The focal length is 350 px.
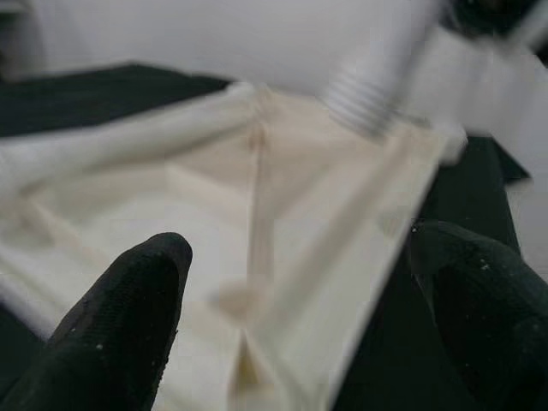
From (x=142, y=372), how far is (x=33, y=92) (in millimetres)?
965

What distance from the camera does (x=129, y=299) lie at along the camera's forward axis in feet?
0.217

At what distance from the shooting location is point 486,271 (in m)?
0.069

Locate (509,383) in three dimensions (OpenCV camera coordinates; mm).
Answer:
(42, 32, 61)

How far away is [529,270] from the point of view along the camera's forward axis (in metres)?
0.068

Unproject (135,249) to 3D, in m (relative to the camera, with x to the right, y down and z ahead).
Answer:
(-0.034, 0.011, 0.082)

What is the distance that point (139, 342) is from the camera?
6.7 centimetres

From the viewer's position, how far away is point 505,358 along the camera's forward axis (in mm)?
63

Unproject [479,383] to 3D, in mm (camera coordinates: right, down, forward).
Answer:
(40, 35, 68)

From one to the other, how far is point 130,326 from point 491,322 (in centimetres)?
6.8

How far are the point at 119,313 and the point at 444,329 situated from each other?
0.235 feet

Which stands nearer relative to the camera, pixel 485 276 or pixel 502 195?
pixel 485 276

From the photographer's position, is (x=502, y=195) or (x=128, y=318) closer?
(x=128, y=318)

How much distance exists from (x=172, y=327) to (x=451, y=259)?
6.9 centimetres

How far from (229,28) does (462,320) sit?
0.898 meters

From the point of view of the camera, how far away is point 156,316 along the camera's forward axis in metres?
0.075

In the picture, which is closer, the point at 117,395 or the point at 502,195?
the point at 117,395

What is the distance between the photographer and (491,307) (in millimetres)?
66

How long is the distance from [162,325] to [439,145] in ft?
1.619

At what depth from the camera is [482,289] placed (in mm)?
68

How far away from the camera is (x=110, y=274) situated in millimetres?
73
